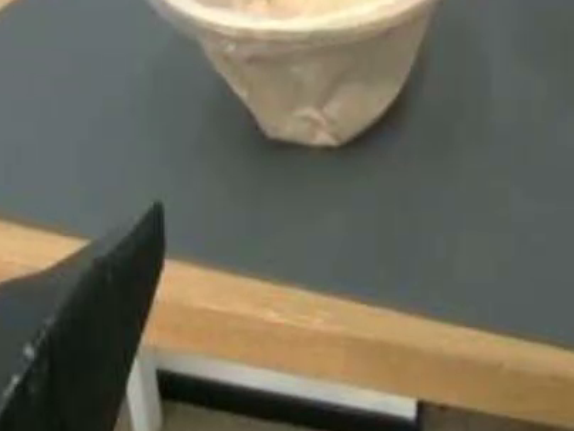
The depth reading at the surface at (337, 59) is 12.1 in.
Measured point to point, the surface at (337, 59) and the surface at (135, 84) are 5.7 in apart.
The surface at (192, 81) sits 16.1 in from the camera.
